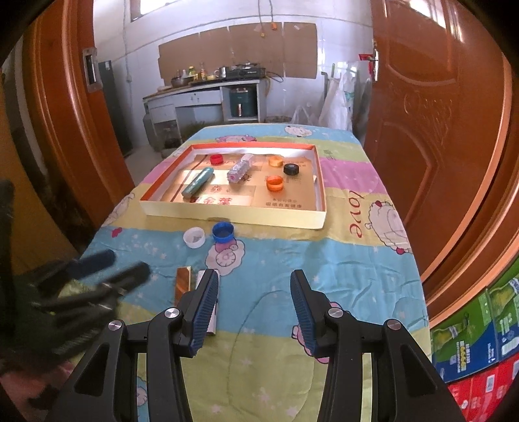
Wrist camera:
> the white cap at (195,236) how wide
Report lengths in m.
Around 0.030 metres across.
> distance from camera to the white cap at (195,236) (m)?
Depth: 0.269 metres.
